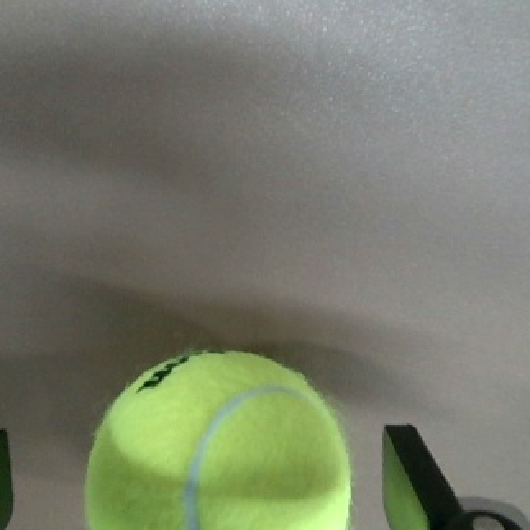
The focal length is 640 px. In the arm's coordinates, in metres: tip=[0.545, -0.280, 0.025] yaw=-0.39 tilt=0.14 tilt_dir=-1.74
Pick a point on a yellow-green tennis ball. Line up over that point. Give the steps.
Yellow-green tennis ball: at (220, 479)
Where the gripper would land: (198, 450)
Error right in the picture ≈ 0.006 m
Error up in the picture ≈ 0.014 m, ignoring height (the point only appears below the landing spot because of the viewpoint)
Picture right, in the arm's axes = (cos(yaw), sin(yaw)) = (cos(-0.39), sin(-0.39)) = (0.925, -0.380)
Picture up, in the arm's axes = (-sin(yaw), cos(yaw)) = (0.380, 0.925)
Move = error right · picture right + error up · picture up = 0.006 · (0.925, -0.380) + 0.014 · (0.380, 0.925) = (0.011, 0.011) m
Goal = tip + move = (0.545, -0.280) + (0.011, 0.011) = (0.556, -0.269) m
Distance to move = √(0.011² + 0.011²) = 0.016 m
Already lined up (within 0.02 m)? 0.016 < 0.02, so yes
